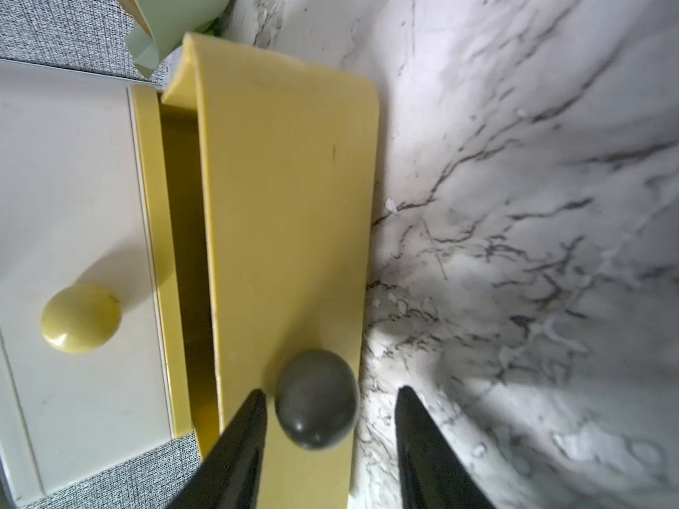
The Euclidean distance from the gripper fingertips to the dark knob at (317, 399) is 1.5 centimetres.
